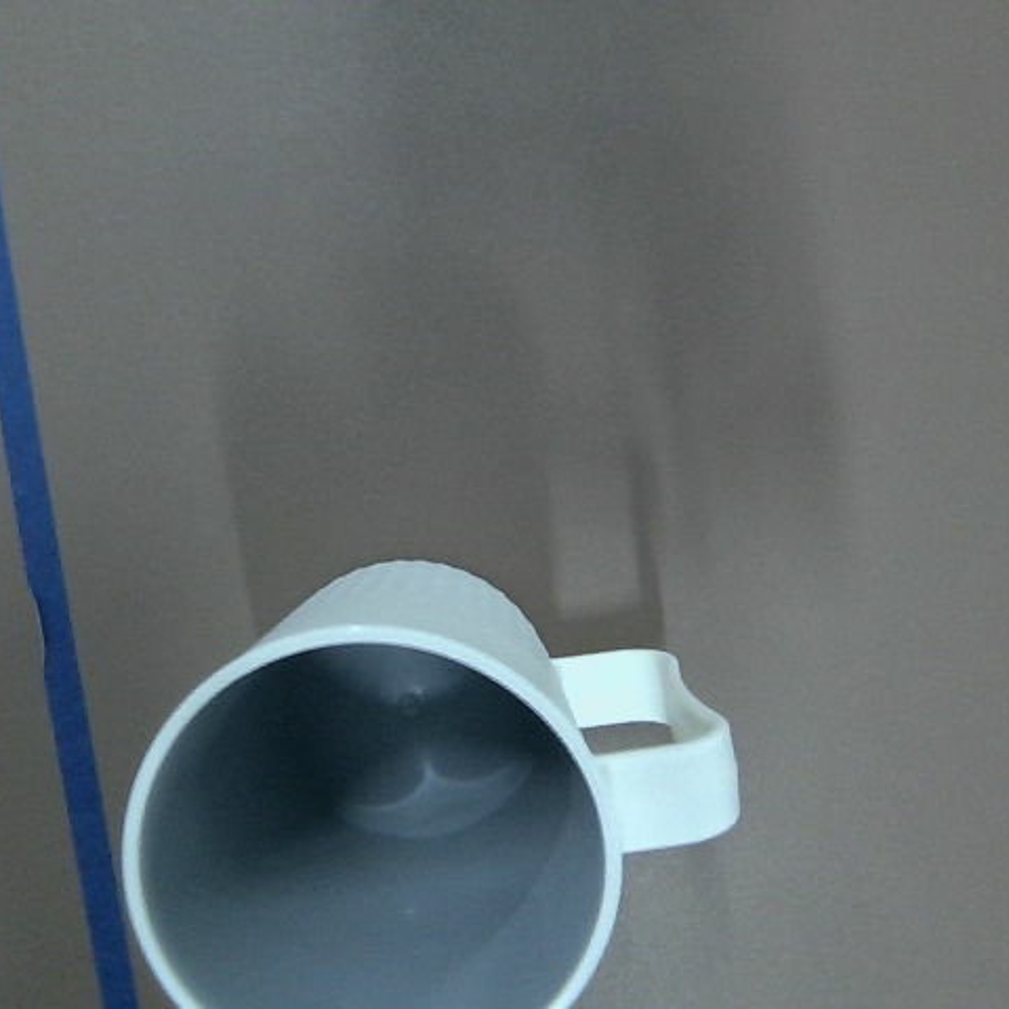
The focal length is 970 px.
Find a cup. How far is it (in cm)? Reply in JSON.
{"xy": [375, 818], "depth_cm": 26.3}
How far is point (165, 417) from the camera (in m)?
0.259
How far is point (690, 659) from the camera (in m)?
0.260
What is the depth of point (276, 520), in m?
0.260
